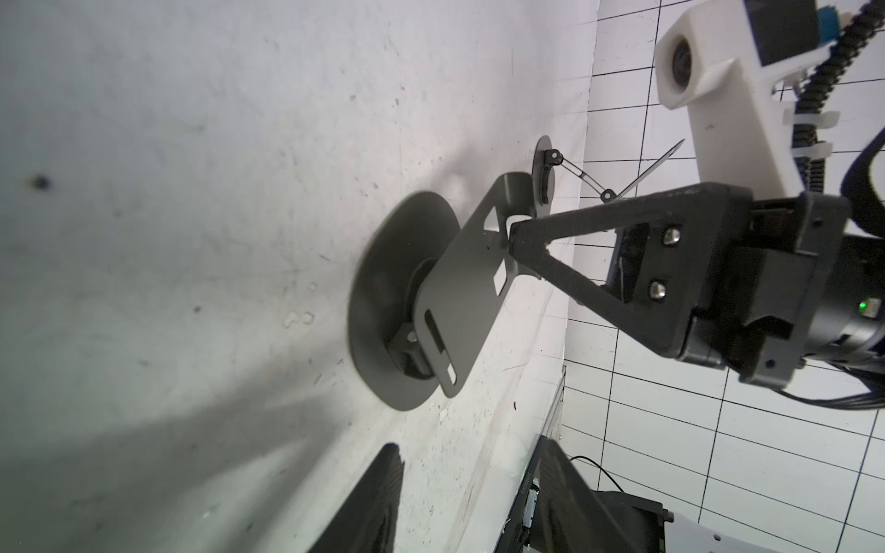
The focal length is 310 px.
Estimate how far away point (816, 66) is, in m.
0.12
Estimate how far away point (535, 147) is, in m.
0.26
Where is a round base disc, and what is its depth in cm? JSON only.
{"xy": [419, 229], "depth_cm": 12.3}
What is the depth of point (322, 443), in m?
0.09
